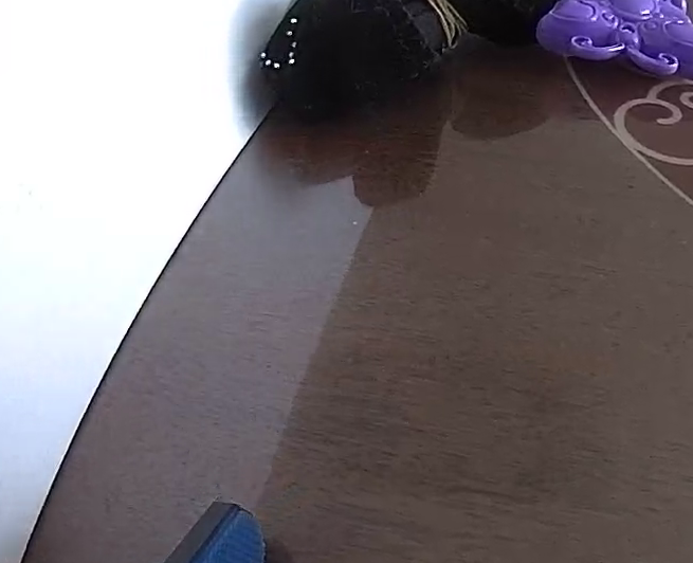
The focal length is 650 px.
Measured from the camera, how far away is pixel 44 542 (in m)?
0.136

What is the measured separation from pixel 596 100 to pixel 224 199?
12.1 centimetres

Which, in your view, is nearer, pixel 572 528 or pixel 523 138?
pixel 572 528

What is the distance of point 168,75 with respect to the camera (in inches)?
6.64

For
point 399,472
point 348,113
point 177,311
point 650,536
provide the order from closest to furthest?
point 650,536 → point 399,472 → point 177,311 → point 348,113

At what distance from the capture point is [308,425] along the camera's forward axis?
0.457 feet

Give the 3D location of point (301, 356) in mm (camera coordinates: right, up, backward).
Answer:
(-11, -17, -152)

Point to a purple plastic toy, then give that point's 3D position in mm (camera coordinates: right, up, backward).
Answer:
[624,23], at (87, 87, -189)

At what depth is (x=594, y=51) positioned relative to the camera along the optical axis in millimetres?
190

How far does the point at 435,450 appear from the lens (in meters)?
0.129

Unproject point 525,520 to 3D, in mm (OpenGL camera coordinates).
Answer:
(32, -45, -114)

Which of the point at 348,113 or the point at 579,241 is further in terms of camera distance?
the point at 348,113

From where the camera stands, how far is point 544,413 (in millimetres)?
128

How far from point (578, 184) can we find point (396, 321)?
0.212ft

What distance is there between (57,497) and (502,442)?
0.351 feet

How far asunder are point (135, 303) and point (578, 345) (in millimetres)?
114

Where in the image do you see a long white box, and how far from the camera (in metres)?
[16,122], 0.123 metres

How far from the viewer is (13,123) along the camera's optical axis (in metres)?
0.122

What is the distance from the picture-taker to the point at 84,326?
15.3cm
